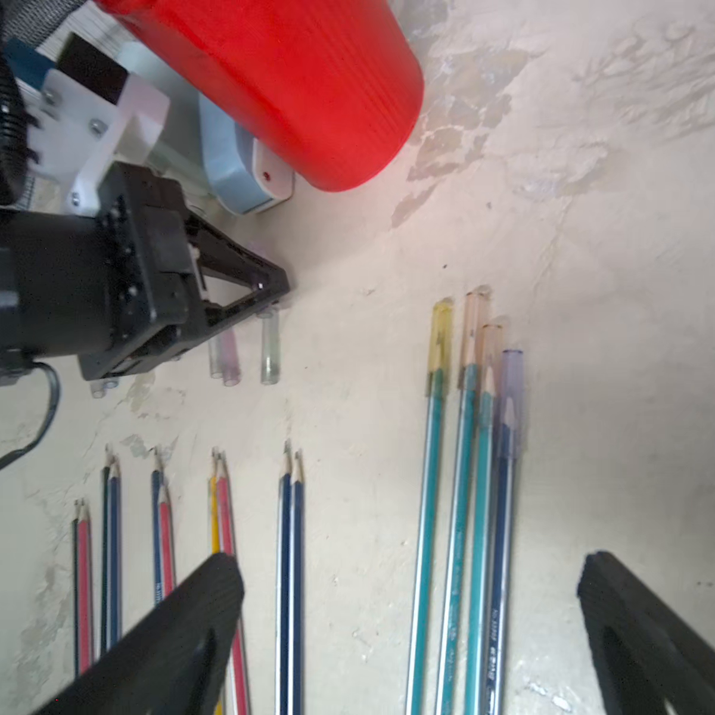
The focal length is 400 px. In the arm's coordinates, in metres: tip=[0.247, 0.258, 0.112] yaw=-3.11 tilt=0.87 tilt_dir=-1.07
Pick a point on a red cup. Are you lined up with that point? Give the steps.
Red cup: pixel (291, 81)
Going straight down, the gripper lands at: (517, 536)
Offset right in the image ≈ -0.083 m
Offset up in the image ≈ 0.205 m
Image right, in the arm's axes = (cos(yaw), sin(yaw)) = (cos(-3.11), sin(-3.11)) = (-1.000, -0.032)
Image up, in the arm's axes = (-sin(yaw), cos(yaw)) = (0.032, -1.000)
Move = offset right * image right + offset up * image up = -0.083 * (-1.000, -0.032) + 0.205 * (0.032, -1.000) = (0.090, -0.202) m
Target = tip + move = (0.247, 0.258) + (0.090, -0.202) = (0.337, 0.056) m
Distance to move = sqrt(0.090^2 + (-0.202)^2) = 0.221 m
Lined up (within 0.02 m)? 0.221 >= 0.02, so no
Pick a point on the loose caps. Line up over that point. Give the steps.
Loose caps: pixel (268, 347)
Going straight down, the gripper lands at: (517, 536)
Offset right in the image ≈ -0.159 m
Offset up in the image ≈ 0.102 m
Image right, in the arm's axes = (cos(yaw), sin(yaw)) = (cos(-3.11), sin(-3.11)) = (-1.000, -0.032)
Image up, in the arm's axes = (-sin(yaw), cos(yaw)) = (0.032, -1.000)
Move = offset right * image right + offset up * image up = -0.159 * (-1.000, -0.032) + 0.102 * (0.032, -1.000) = (0.162, -0.097) m
Target = tip + move = (0.247, 0.258) + (0.162, -0.097) = (0.409, 0.161) m
Distance to move = sqrt(0.162^2 + (-0.097)^2) = 0.189 m
Lined up to begin with (within 0.02 m)? 0.189 >= 0.02, so no
